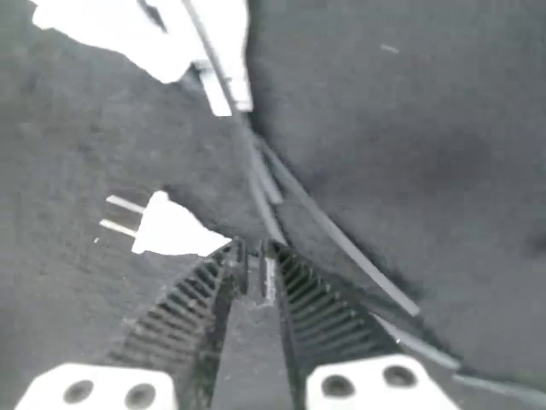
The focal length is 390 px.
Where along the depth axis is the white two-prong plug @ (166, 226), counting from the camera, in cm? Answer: 15 centimeters
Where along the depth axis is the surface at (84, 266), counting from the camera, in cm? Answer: 17 centimeters
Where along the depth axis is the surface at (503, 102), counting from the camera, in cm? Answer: 12 centimeters
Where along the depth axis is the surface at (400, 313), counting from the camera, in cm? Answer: 17 centimeters
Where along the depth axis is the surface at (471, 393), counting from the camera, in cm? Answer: 20 centimeters
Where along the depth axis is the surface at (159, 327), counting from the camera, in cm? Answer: 9 centimeters
